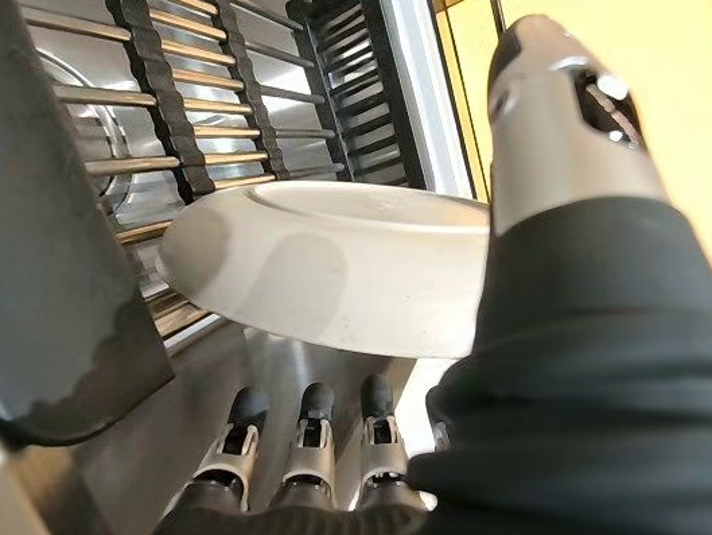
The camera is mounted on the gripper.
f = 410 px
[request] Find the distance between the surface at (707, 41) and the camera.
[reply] 413 mm
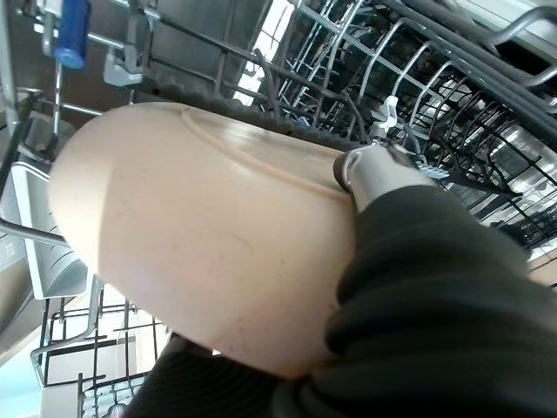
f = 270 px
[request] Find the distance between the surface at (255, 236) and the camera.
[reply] 82 mm
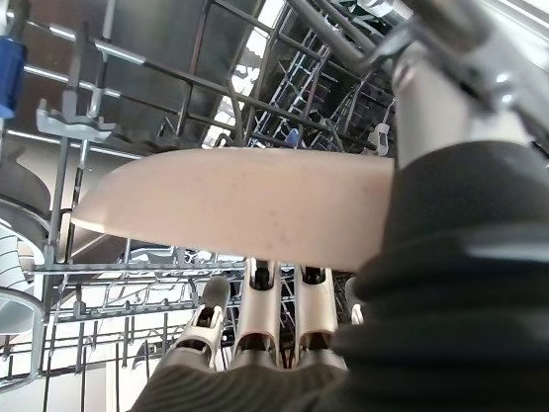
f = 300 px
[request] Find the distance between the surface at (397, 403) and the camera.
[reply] 46 mm
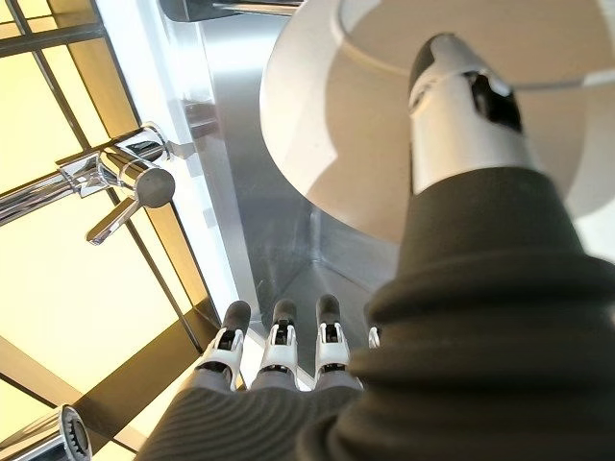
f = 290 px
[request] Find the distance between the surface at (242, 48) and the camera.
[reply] 290 mm
